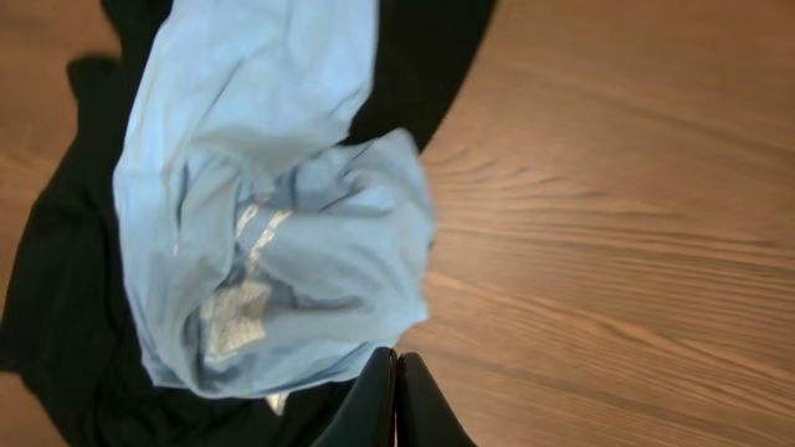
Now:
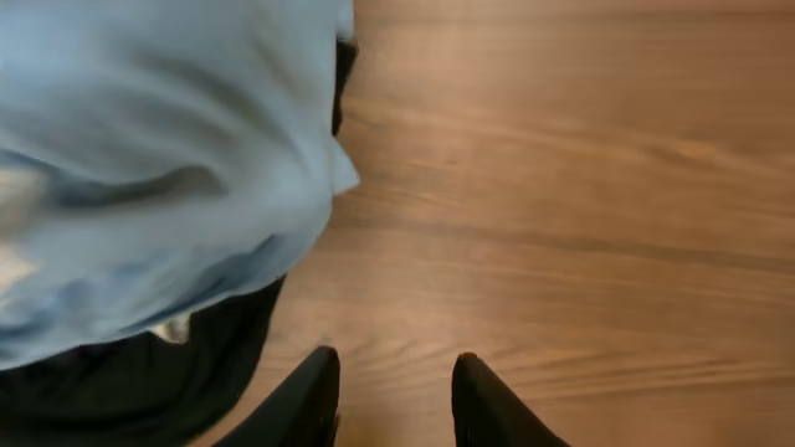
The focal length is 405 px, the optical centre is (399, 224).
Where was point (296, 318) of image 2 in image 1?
hidden
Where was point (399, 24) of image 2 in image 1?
[456, 233]
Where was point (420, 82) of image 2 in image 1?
[463, 266]
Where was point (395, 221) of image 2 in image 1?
[436, 350]
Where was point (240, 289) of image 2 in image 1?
[335, 379]
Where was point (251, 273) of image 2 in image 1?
[345, 368]
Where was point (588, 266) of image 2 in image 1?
[566, 404]
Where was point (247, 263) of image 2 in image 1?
[345, 361]
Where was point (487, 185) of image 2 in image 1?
[498, 334]
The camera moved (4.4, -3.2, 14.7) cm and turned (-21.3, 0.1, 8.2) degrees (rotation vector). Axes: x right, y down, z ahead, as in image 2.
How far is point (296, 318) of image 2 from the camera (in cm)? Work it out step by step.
Same point in image 1: hidden, so can't triangulate
Estimated depth ≈ 27.9 cm
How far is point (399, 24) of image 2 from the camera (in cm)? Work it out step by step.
Same point in image 1: (456, 233)
Lens distortion: small
Without the rotation = (456, 233) rotated by (21.3, -0.1, -8.2) degrees = (449, 68)
Shift in x = 449 − 399 = 50 px
Pixels from centre = 449 − 399 = 50 px
Depth = (focal length × move right − pixels from centre × move ahead) ÷ shift = (405 × 4.4 − 50 × 14.7) ÷ 50 = (1782 − 735) ÷ 50 = 1047 ÷ 50 = 20.9 cm
